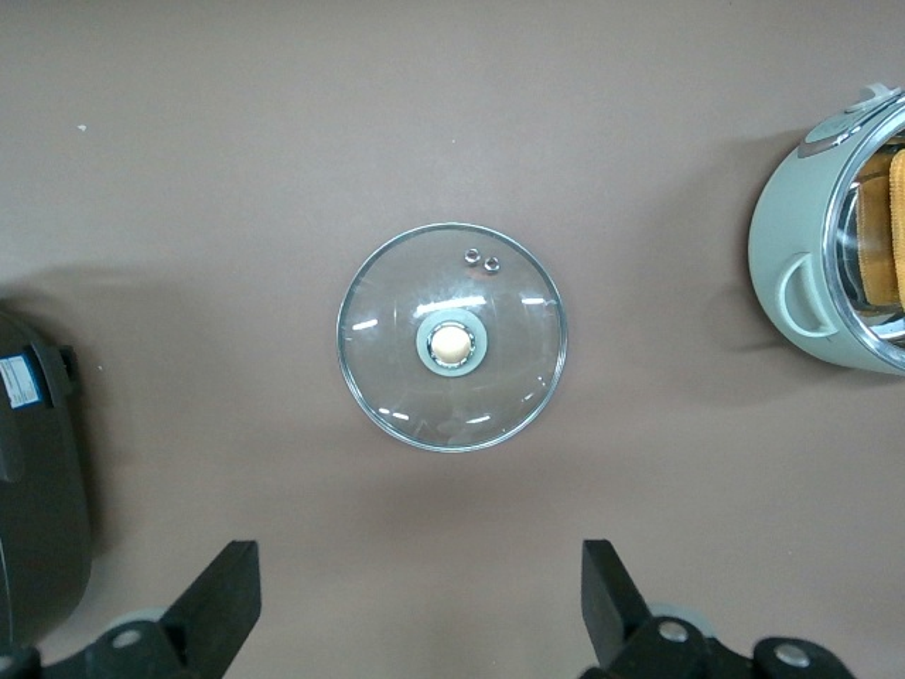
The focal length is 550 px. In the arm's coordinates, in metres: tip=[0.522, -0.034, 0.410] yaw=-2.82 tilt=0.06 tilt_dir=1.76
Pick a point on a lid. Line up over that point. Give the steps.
Lid: pixel (450, 328)
Going straight down, the gripper lands at: (449, 352)
Offset right in the picture ≈ 0.002 m
Offset up in the picture ≈ 0.024 m
Picture right, in the arm's axes = (cos(yaw), sin(yaw)) = (cos(-2.82), sin(-2.82)) = (-0.949, -0.316)
Picture up, in the arm's axes = (-sin(yaw), cos(yaw)) = (0.316, -0.949)
Move = offset right × picture right + offset up × picture up = 0.002 × (-0.949, -0.316) + 0.024 × (0.316, -0.949) = (0.006, -0.023) m
Target = tip + move = (0.522, -0.034) + (0.006, -0.023) = (0.528, -0.057) m
Length of the move = √(0.006² + (-0.023)²) = 0.024 m
Already lined up (within 0.02 m)? 0.024 ≥ 0.02, so no
